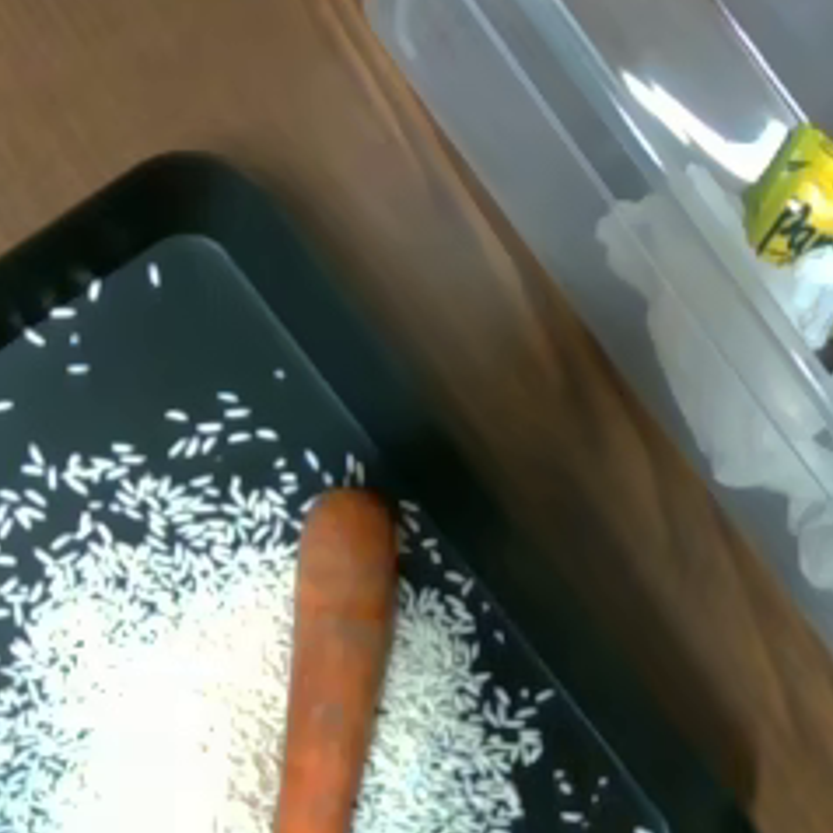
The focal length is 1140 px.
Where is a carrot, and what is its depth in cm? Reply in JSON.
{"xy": [348, 547], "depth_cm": 31.3}
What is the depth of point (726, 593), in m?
0.369
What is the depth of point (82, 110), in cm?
33.7
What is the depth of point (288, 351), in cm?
34.1
